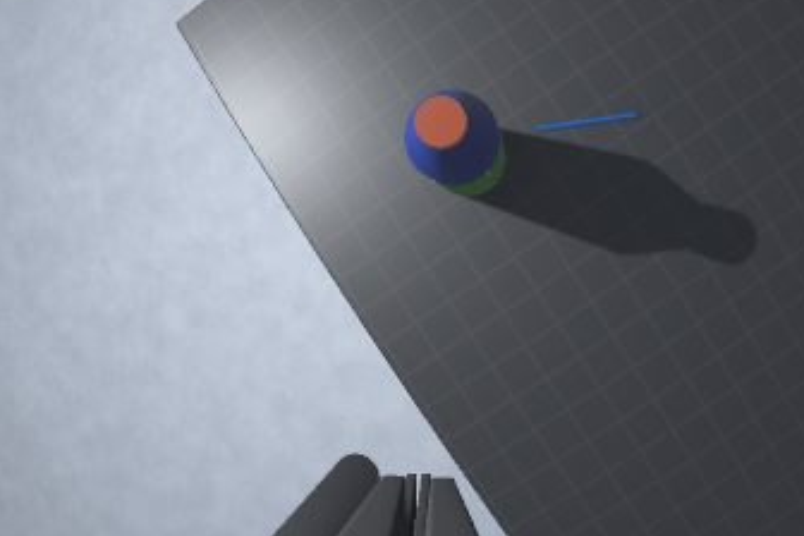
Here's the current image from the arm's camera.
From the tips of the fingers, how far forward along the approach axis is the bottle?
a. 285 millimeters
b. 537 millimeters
a
